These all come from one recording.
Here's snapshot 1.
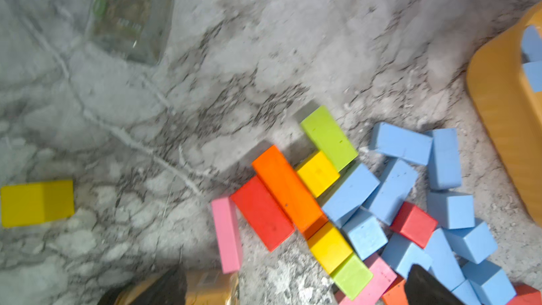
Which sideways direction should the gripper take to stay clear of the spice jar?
right

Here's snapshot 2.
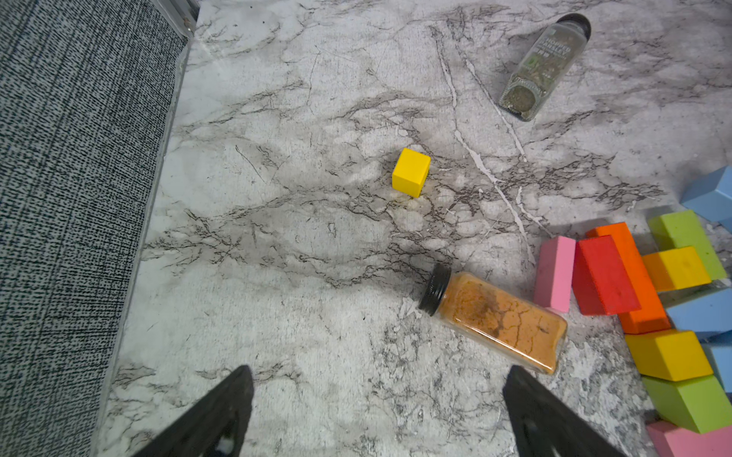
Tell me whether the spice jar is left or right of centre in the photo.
right

